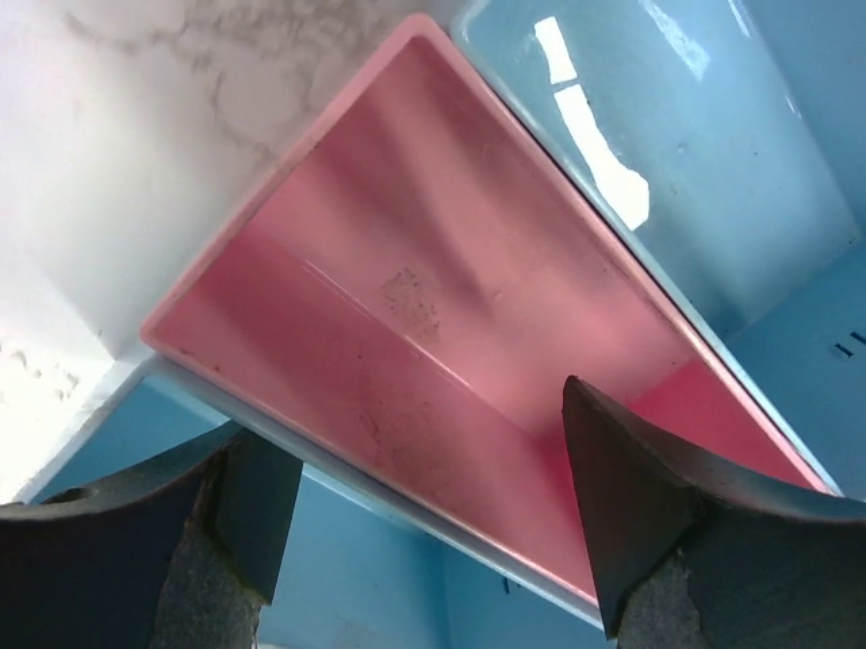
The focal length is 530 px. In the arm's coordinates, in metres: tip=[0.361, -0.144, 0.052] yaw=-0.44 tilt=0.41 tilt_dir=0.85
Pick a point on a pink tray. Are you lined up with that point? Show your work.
Pink tray: at (448, 338)
Going straight down, the gripper lands at: (424, 334)
Offset right in the picture: about 0.009 m
Offset up in the picture: about -0.002 m
Picture right, in the arm's axes = (cos(yaw), sin(yaw)) = (cos(-0.44), sin(-0.44)) = (0.905, -0.426)
Picture up, in the arm's axes = (-sin(yaw), cos(yaw)) = (0.426, 0.905)
Move = offset right * picture right + offset up * picture up = 0.009 * (0.905, -0.426) + (-0.002) * (0.426, 0.905) = (0.007, -0.006) m
New position = tip + move = (0.361, -0.144) + (0.007, -0.006) = (0.368, -0.150) m
Length of the move = sqrt(0.007^2 + (-0.006)^2) = 0.009 m
Lined up (within 0.02 m)? 0.009 < 0.02, so yes
